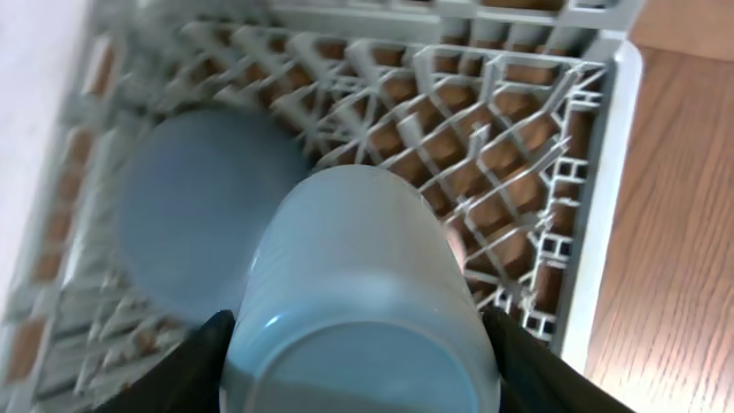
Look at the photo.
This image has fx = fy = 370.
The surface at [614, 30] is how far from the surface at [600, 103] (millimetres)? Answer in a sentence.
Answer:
It's about 60 mm.
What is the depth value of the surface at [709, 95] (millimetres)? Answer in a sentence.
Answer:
It's about 307 mm away.
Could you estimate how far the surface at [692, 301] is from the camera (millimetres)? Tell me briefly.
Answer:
About 295 mm from the camera.
